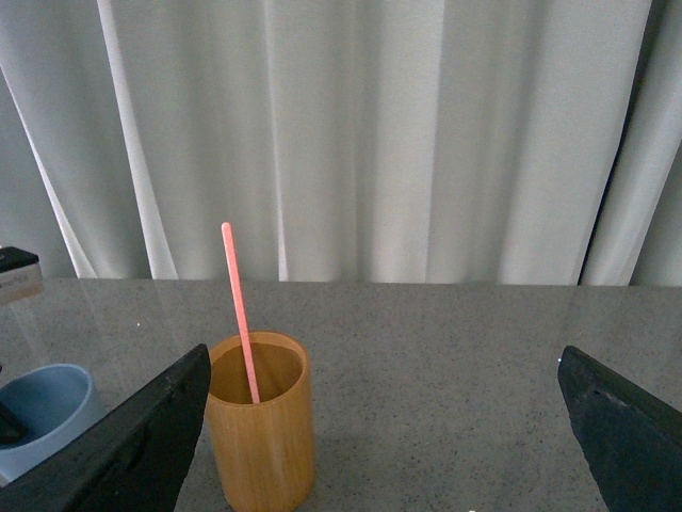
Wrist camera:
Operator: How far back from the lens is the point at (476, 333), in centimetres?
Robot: 54.1 cm
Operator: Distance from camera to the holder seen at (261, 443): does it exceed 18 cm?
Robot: yes
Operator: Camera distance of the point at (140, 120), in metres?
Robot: 0.523 m
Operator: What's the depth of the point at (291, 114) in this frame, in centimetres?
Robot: 52.2 cm
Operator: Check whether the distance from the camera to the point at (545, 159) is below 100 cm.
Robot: yes
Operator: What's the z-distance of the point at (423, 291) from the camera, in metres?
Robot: 0.626 m
